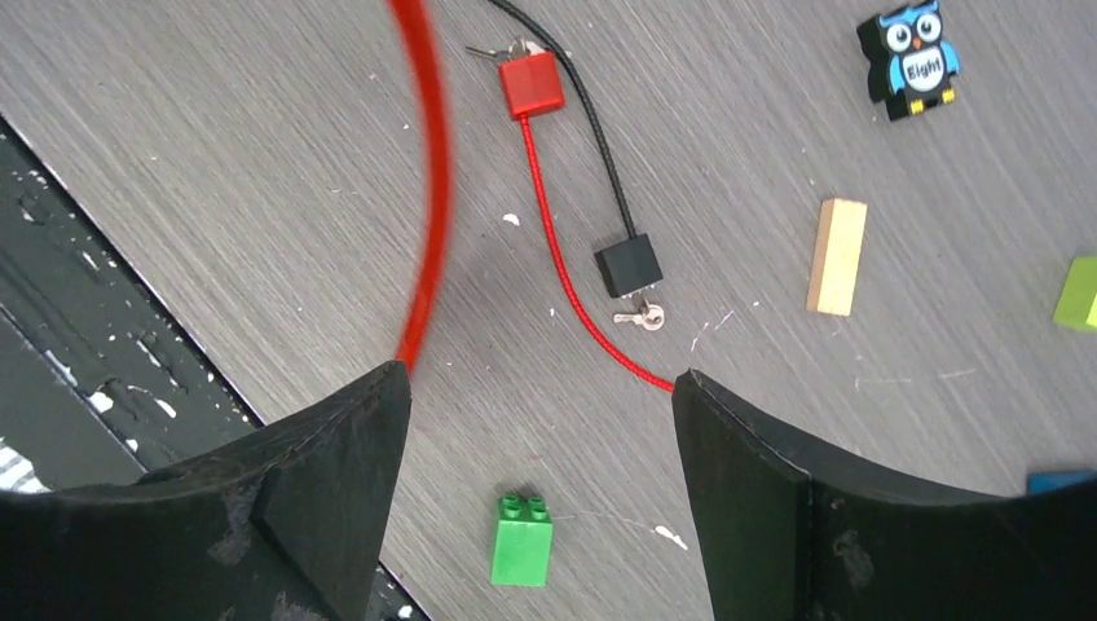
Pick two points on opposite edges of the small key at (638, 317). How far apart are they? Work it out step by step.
Actual span ≈ 3.4 cm
Opposite edges: (613, 317), (664, 317)
Span in pixels = 664 - 613 = 51 px
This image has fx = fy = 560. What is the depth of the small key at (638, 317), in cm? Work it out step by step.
Depth = focal length · actual span / span in pixels = 560 · 3.4 / 51 = 37.3 cm
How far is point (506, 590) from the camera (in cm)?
35.5
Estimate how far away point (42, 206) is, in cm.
30.4
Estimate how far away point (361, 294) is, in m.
0.333
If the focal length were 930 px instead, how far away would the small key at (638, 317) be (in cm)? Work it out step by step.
Depth = focal length · actual span / span in pixels = 930 · 3.4 / 51 = 62.0 cm
